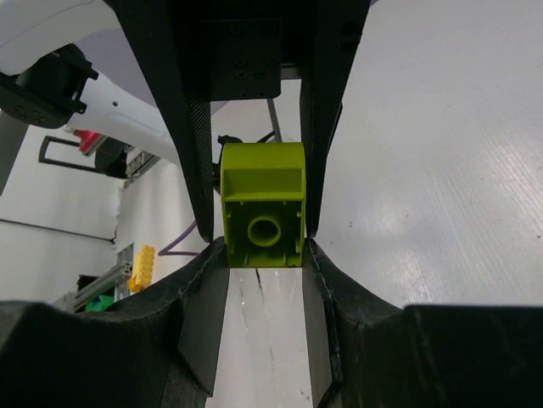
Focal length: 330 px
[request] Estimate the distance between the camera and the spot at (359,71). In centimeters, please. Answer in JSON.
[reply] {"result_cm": 58.4}
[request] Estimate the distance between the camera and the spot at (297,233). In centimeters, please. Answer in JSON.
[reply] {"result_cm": 13.7}
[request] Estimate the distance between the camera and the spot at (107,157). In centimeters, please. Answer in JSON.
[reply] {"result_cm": 174.0}
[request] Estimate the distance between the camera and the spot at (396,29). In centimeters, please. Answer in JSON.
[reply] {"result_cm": 56.0}
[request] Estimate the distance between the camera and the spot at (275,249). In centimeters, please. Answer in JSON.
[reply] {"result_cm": 14.1}
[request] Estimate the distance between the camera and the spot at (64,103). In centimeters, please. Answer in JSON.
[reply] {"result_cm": 36.7}
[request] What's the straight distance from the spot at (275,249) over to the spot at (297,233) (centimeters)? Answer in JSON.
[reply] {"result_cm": 1.2}
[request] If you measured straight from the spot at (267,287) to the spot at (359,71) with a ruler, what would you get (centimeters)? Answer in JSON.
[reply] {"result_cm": 40.5}
